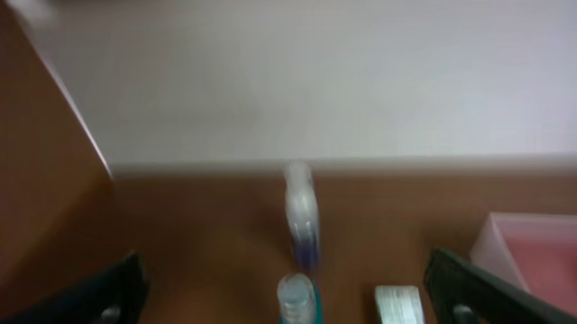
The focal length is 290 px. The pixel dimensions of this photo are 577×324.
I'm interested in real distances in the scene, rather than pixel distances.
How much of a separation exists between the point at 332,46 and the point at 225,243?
1.312ft

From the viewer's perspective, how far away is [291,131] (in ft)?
2.06

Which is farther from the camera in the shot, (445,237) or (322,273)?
(445,237)

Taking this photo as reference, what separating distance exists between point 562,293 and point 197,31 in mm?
695

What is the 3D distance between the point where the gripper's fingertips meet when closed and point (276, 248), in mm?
430

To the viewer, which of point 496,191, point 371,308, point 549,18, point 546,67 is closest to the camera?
point 371,308

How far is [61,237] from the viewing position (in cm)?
58.1

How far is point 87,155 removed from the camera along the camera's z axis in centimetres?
69.4

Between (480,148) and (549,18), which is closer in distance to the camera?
(549,18)

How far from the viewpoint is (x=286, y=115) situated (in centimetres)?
60.5

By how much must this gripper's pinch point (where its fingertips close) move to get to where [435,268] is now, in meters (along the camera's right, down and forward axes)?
(0.046, -0.001, -0.006)

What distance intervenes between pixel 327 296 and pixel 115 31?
1.955 ft

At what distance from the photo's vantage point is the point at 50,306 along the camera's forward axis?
0.06 meters

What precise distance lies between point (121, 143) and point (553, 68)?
88.6cm

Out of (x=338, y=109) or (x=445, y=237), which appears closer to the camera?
(x=445, y=237)

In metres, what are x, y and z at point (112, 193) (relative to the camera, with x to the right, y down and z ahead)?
(-0.417, 0.074, 0.683)

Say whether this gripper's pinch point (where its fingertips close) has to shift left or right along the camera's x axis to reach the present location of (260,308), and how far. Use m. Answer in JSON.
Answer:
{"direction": "left", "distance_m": 0.042}

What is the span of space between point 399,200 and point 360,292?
219mm

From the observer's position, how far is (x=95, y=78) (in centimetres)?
60.6

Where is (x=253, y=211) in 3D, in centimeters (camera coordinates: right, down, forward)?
(-7.2, 9.9, 58.9)

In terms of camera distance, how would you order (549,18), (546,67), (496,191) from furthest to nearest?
1. (496,191)
2. (546,67)
3. (549,18)

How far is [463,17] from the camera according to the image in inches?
18.24

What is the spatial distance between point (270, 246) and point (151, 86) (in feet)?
1.32

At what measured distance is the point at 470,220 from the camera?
20.40 inches

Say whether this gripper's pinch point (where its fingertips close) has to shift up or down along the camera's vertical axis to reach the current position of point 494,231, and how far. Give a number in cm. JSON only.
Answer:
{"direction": "down", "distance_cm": 5.7}

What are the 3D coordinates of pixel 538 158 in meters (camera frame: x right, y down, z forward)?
(0.512, -0.008, 0.595)

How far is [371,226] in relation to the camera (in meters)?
0.53
